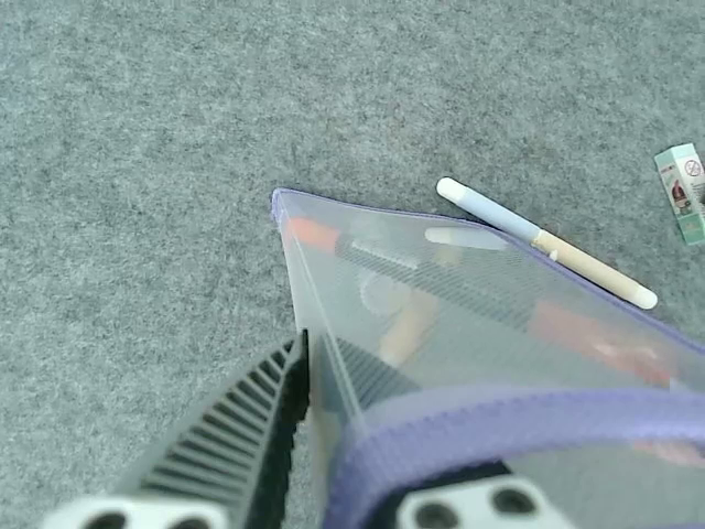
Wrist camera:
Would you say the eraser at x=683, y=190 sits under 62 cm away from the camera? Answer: yes
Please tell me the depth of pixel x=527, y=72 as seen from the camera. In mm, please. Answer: 311 mm
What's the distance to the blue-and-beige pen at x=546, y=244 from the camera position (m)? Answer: 0.281 m
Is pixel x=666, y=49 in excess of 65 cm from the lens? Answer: no
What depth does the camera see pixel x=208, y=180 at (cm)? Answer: 27.5 cm
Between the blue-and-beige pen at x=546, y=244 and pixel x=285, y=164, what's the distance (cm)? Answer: 15.4 cm
